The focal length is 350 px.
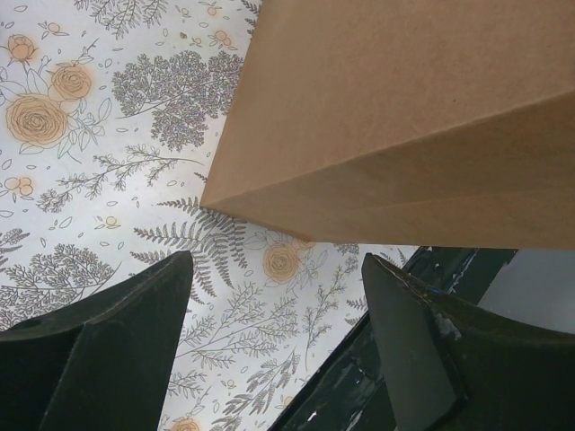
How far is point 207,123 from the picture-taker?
0.328 metres

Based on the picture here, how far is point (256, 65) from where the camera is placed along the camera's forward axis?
306 millimetres

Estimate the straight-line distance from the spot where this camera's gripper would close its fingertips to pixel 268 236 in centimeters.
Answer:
19.9

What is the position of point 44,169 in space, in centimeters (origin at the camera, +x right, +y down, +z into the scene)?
(-18.1, -3.8, 26.7)

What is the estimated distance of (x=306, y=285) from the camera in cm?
36.5

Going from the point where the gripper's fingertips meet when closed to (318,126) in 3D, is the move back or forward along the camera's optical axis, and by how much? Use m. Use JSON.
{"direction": "forward", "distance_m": 0.029}

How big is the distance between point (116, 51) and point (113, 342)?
29.2 centimetres

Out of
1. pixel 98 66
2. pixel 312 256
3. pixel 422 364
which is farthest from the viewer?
pixel 312 256

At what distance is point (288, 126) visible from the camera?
0.209 m

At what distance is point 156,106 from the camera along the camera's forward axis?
1.011ft

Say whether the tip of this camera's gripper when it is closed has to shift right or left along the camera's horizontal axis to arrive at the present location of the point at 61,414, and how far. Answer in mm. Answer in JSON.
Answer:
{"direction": "left", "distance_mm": 40}

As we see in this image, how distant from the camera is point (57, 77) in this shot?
0.901 feet

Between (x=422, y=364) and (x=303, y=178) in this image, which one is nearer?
(x=422, y=364)

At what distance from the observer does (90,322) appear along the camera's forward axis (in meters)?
0.075

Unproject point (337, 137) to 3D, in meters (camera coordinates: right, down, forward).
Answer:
(0.026, -0.037, 0.159)

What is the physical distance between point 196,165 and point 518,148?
0.864ft

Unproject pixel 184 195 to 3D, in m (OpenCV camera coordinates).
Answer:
(-0.085, -0.021, 0.315)

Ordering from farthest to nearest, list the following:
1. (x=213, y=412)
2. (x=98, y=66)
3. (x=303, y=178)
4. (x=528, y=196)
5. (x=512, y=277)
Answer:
1. (x=512, y=277)
2. (x=213, y=412)
3. (x=98, y=66)
4. (x=303, y=178)
5. (x=528, y=196)

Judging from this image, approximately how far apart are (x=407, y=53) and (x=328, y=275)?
27.5 centimetres

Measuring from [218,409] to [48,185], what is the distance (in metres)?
0.238

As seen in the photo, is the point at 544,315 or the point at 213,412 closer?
the point at 213,412

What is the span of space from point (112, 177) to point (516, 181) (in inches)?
10.92

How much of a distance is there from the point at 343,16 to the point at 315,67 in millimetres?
29

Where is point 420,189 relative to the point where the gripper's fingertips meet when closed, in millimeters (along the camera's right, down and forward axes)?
(62, -31, 1)

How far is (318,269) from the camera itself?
1.221 ft

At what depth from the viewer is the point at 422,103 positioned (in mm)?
118

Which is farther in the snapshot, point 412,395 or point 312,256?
point 312,256
